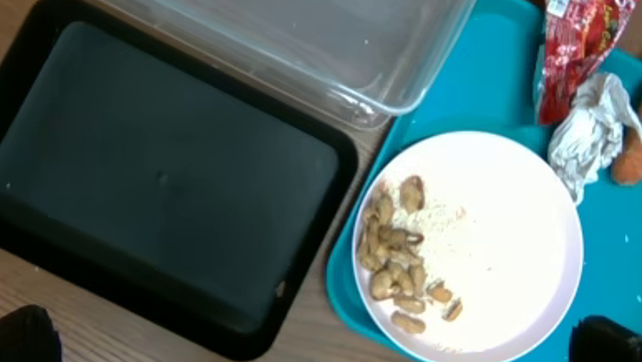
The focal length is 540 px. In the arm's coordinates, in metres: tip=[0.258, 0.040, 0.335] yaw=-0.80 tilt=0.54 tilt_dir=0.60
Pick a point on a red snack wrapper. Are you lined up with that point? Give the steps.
Red snack wrapper: pixel (591, 2)
Going straight down, the gripper lands at: (271, 218)
Gap right in the picture ≈ 0.249 m
Gap up in the picture ≈ 0.173 m
Picture right, in the arm's axes = (cos(yaw), sin(yaw)) = (cos(-0.80), sin(-0.80)) = (0.697, -0.717)
Picture up, in the arm's axes = (-sin(yaw), cos(yaw)) = (0.717, 0.697)
Move = gap right × picture right + gap up × picture up = 0.249 × (0.697, -0.717) + 0.173 × (0.717, 0.697) = (0.298, -0.058) m
Goal = tip + move = (0.258, 0.040) + (0.298, -0.058) = (0.556, -0.018) m
Length of the move = √(0.298² + (-0.058)²) = 0.304 m
Lined up (within 0.02 m)? 0.304 ≥ 0.02, so no
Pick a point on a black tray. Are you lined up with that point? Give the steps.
Black tray: pixel (135, 170)
Going straight down, the gripper lands at: (271, 218)
Gap right in the picture ≈ -0.109 m
Gap up in the picture ≈ 0.038 m
Picture right, in the arm's axes = (cos(yaw), sin(yaw)) = (cos(-0.80), sin(-0.80)) = (0.697, -0.717)
Picture up, in the arm's axes = (-sin(yaw), cos(yaw)) = (0.717, 0.697)
Move = gap right × picture right + gap up × picture up = -0.109 × (0.697, -0.717) + 0.038 × (0.717, 0.697) = (-0.049, 0.105) m
Goal = tip + move = (0.258, 0.040) + (-0.049, 0.105) = (0.209, 0.145) m
Length of the move = √((-0.049)² + 0.105²) = 0.116 m
Lined up (within 0.02 m)? 0.116 ≥ 0.02, so no
